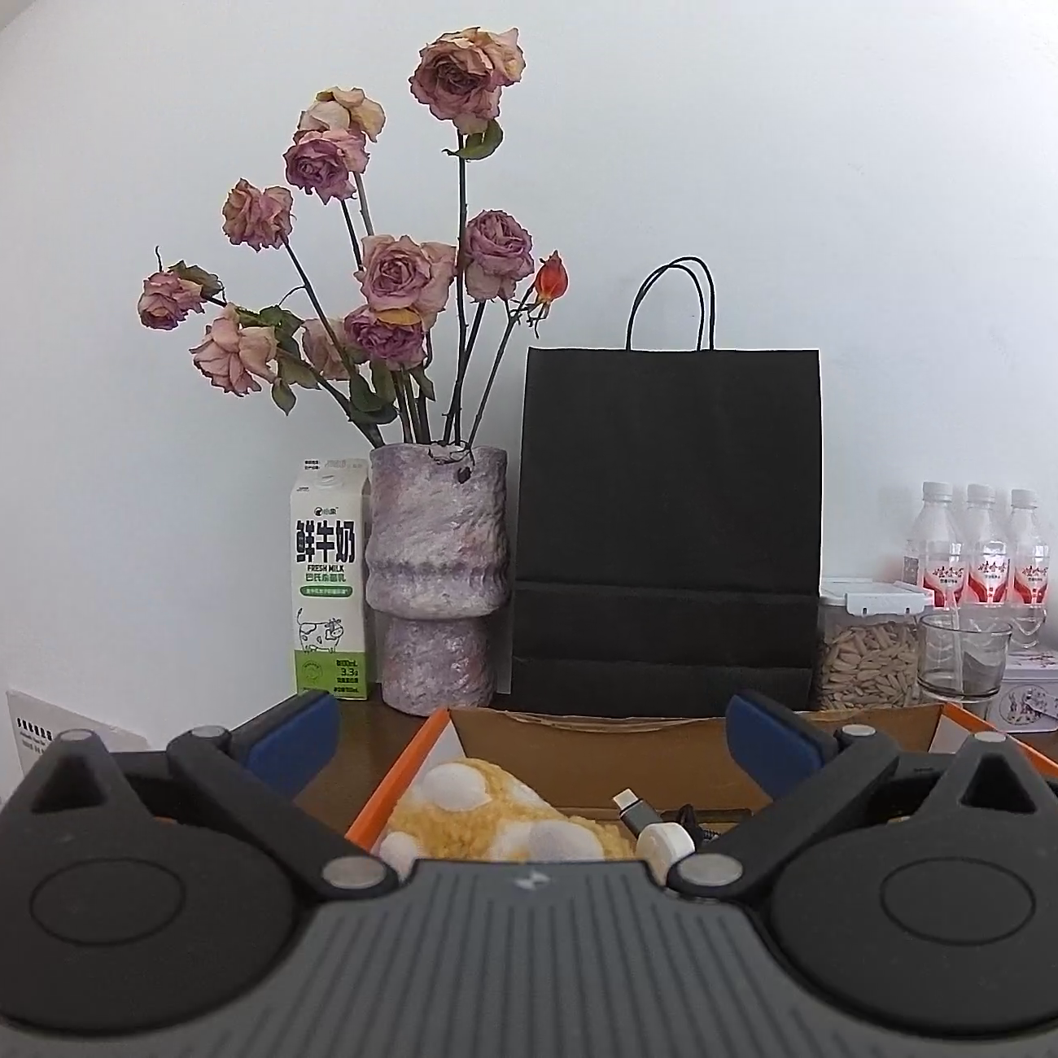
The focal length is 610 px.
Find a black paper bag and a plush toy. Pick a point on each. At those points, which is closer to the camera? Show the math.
Black paper bag: pixel (667, 534), depth ≈ 48.1 cm
Plush toy: pixel (464, 810), depth ≈ 19.1 cm
Compare the depths: 19.1 < 48.1
Closer: plush toy
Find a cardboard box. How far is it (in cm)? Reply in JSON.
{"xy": [577, 762], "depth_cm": 34.3}
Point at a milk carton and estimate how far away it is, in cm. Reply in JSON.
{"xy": [328, 630], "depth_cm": 55.0}
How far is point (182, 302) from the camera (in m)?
0.459
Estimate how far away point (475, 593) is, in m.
0.513
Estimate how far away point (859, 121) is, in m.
0.512
